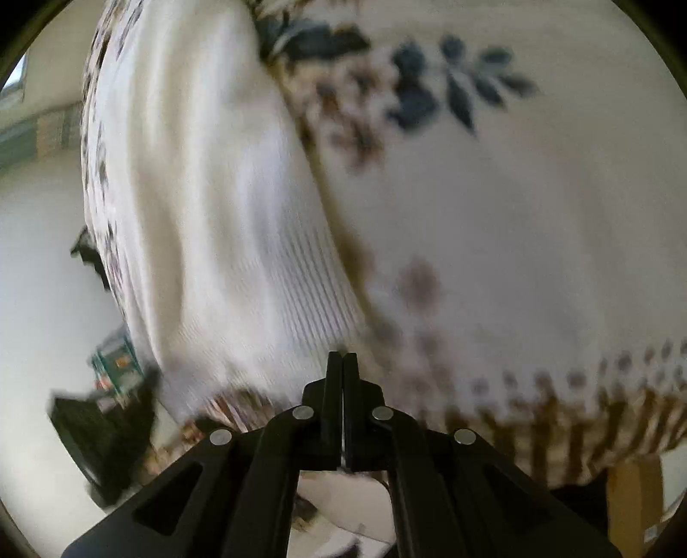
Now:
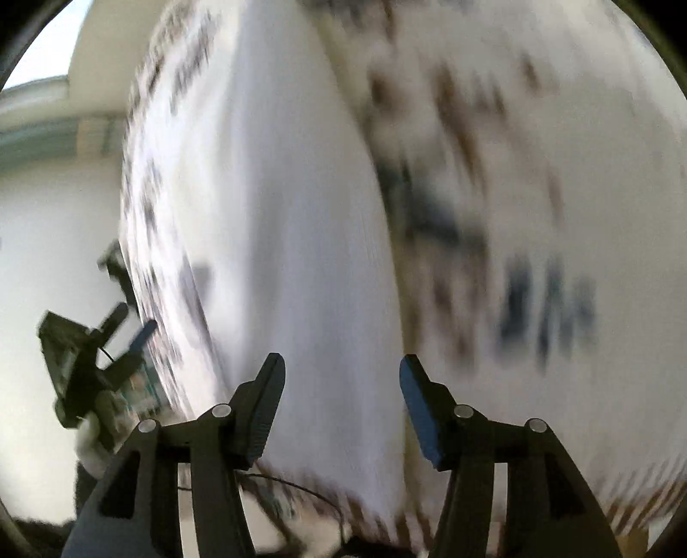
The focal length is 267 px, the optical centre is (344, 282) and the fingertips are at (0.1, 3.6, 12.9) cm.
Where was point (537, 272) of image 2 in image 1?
[429, 52]
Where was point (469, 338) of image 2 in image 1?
[368, 135]
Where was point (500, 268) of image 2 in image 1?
[386, 58]
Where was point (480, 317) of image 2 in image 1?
[375, 108]
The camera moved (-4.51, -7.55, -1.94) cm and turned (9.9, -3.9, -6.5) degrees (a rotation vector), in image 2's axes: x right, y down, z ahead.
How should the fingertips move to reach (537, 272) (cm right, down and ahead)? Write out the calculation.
Same point in image 1: (429, 52)
Lens distortion: too large to triangulate
Depth by eye: about 10.9 cm
Right of the camera: about 9.8 cm
Down from the camera: about -0.5 cm
Offset = (right, down, depth) - fingertips = (9.8, -0.5, 10.9) - (0.1, 3.6, 12.9) = (9.7, -4.1, -2.0) cm
Between the fingers? no
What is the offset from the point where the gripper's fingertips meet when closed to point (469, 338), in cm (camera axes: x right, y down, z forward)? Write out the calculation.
Same point in image 1: (368, 135)
Lens distortion: too large to triangulate
Depth by eye: about 13.8 cm
Right of the camera: about 7.1 cm
Down from the camera: about 3.2 cm
Offset = (right, down, depth) - fingertips = (7.1, 3.2, 13.8) - (0.1, 3.6, 12.9) = (7.0, -0.4, 0.9) cm
Between the fingers? no
